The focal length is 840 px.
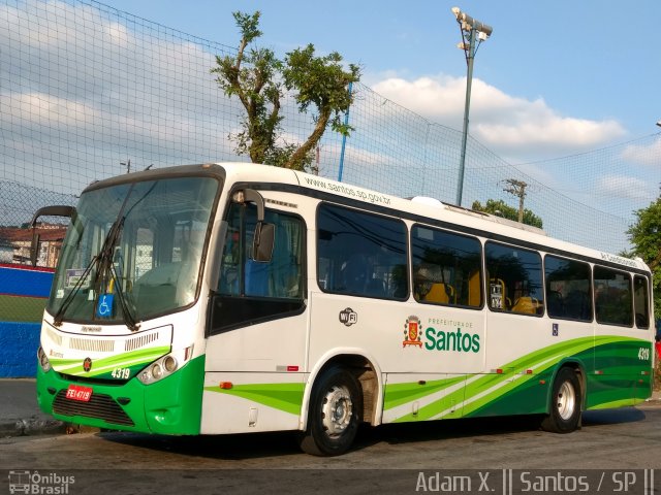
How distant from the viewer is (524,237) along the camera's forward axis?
12469 millimetres

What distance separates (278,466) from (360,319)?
75.7 inches

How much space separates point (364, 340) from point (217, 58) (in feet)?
20.8

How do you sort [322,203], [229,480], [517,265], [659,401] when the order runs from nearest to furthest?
[229,480] → [322,203] → [517,265] → [659,401]

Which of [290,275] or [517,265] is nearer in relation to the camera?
[290,275]

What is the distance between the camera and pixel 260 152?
14000mm

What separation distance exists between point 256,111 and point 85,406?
7.42 m

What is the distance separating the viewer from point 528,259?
1241 centimetres

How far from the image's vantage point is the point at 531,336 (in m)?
12.3

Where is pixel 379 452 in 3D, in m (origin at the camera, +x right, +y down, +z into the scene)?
(0.56, 2.34, 9.57)

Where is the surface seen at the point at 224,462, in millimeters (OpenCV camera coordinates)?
(-1034, 2104, 8195)

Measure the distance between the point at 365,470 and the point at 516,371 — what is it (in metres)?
4.43

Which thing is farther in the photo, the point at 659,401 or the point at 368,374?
the point at 659,401

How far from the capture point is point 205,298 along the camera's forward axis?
7.55 metres

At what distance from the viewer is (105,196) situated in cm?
869

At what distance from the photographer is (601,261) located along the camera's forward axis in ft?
46.9

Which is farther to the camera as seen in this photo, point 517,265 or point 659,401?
point 659,401

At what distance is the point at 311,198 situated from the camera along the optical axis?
8805 millimetres

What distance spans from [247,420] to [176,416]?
80 centimetres

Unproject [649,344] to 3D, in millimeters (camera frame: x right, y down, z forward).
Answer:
(5858, 1794, 15422)

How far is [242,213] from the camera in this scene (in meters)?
8.00

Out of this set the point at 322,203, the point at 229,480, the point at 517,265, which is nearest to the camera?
the point at 229,480

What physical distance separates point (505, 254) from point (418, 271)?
7.49 ft
